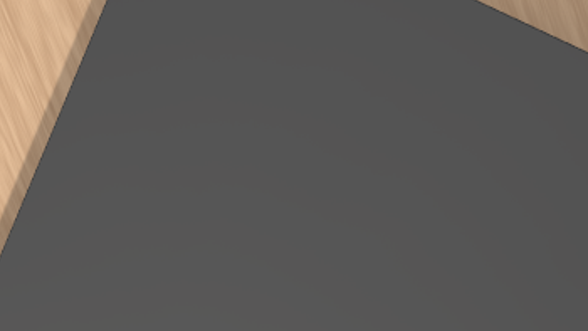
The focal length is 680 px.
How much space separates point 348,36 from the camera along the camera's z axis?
249mm

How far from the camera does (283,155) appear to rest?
0.829 feet

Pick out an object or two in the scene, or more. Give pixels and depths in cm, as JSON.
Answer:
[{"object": "box", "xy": [336, 219], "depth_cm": 25.4}]

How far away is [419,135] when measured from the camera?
0.823 feet

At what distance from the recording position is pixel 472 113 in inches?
9.84

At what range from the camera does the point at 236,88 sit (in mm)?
251

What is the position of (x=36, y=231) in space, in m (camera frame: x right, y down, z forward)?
(-0.099, 0.025, 0.257)

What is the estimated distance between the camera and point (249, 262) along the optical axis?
0.840ft

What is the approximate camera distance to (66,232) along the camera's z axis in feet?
0.843

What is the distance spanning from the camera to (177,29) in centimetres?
25.0
